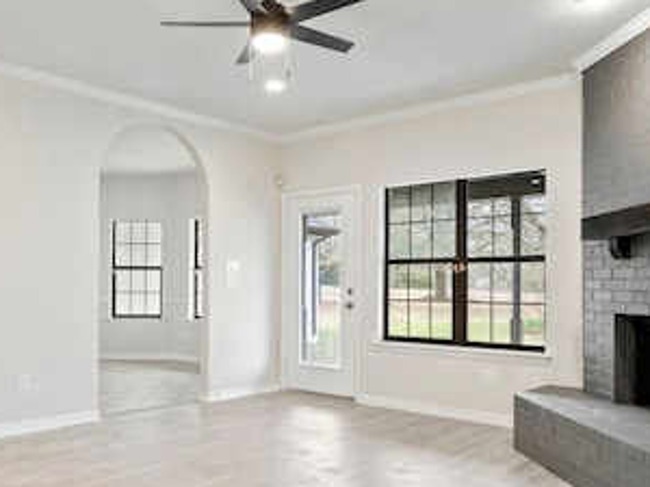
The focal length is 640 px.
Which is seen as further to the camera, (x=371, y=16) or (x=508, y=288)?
(x=508, y=288)

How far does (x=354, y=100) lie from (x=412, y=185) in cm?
99

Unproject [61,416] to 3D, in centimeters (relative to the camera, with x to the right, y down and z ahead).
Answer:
(-220, 144, 513)

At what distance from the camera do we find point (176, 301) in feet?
33.2

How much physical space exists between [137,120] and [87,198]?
2.99ft

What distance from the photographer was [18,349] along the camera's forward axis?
4.89m

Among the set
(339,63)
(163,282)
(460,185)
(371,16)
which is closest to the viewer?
(371,16)

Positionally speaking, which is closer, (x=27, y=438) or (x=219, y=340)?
(x=27, y=438)

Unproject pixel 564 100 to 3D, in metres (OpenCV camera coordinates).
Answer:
(1.90, -1.13, 5.40)

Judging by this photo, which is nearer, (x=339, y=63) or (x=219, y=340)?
(x=339, y=63)

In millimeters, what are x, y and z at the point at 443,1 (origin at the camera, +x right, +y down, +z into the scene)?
(683, -1428, 3973)

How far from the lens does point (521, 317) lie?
559 cm

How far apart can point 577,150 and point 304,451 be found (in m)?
3.16

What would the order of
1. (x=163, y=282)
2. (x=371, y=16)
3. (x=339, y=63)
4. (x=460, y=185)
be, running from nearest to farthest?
1. (x=371, y=16)
2. (x=339, y=63)
3. (x=460, y=185)
4. (x=163, y=282)

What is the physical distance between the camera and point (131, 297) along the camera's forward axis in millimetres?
10220

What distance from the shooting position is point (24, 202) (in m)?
5.02

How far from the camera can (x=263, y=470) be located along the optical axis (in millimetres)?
4020

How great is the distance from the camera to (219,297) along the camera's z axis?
658cm

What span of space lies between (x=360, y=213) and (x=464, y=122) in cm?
135

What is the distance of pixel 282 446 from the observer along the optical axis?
4.64 metres

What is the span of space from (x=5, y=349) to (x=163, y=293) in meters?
5.41

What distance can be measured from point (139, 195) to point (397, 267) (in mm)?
5423

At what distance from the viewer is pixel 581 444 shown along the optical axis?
3805 millimetres
